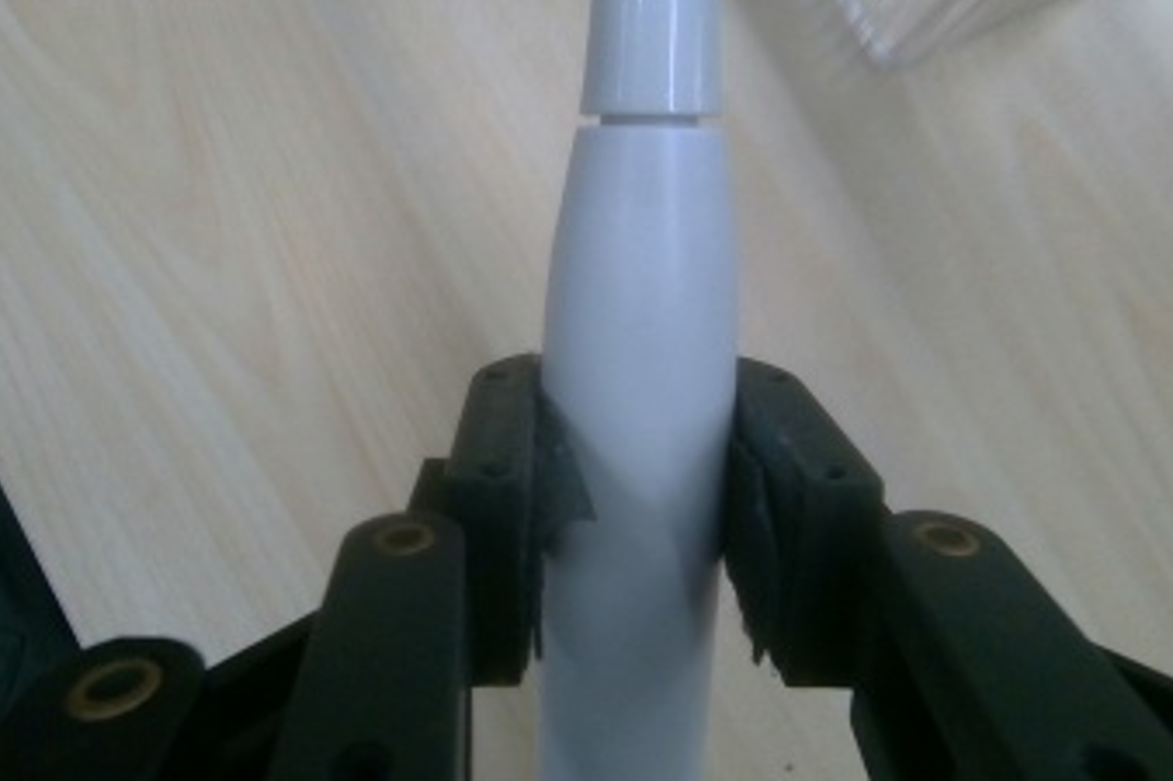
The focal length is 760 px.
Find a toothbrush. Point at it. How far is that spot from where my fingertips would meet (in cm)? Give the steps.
Where the fingertips would meet: pixel (617, 408), depth ≈ 11.2 cm
Toothbrush: pixel (643, 272), depth ≈ 8.2 cm
Forward = object depth − fingertip depth = 8.2 − 11.2 = -3.0 cm
Right of the fingertips ≈ 0.1 cm
Down from the fingertips ≈ -1.7 cm
Straight-line distance = √(forward² + right² + down²) = √((-3.0)² + 0.1² + (-1.7)²) = 3.4 cm
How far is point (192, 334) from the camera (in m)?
0.175
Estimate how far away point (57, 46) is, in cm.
18.1
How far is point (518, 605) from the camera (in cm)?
7.4
